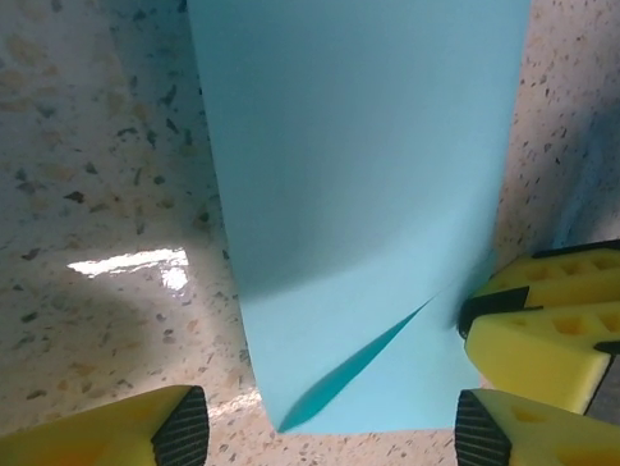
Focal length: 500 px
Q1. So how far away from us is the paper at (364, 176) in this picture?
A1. ~11.3 cm

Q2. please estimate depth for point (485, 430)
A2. ~7.8 cm

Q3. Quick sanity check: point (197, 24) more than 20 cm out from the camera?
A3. no

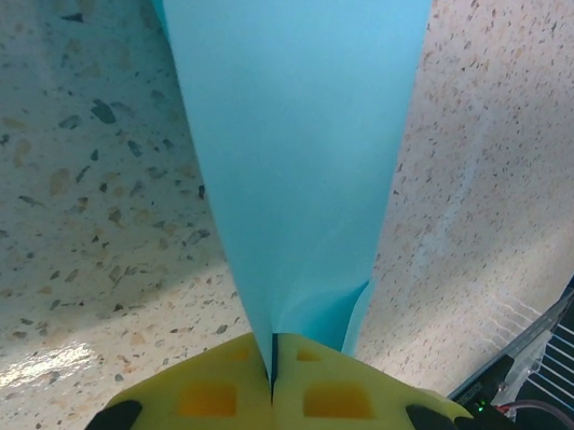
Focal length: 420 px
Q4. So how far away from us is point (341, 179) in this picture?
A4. ~12.6 cm

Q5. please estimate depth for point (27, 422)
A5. ~9.3 cm

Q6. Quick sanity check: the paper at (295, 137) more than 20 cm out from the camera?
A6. no

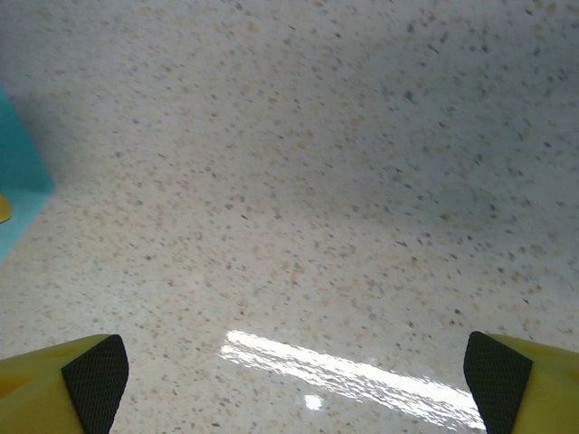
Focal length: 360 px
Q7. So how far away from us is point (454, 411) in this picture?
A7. ~15.7 cm

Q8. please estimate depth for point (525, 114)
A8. ~14.4 cm

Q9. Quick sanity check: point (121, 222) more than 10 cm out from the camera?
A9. yes

